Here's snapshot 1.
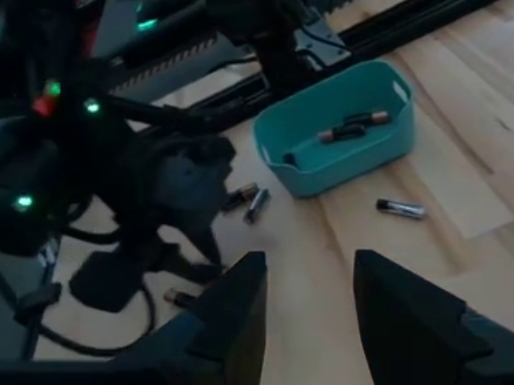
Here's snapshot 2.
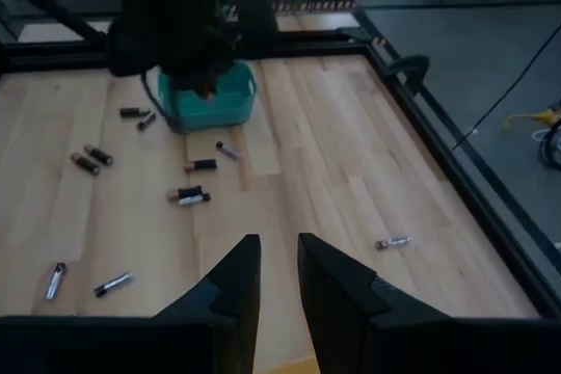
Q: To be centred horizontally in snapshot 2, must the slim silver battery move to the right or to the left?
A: Right.
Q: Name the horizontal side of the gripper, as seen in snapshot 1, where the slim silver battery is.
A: Right.
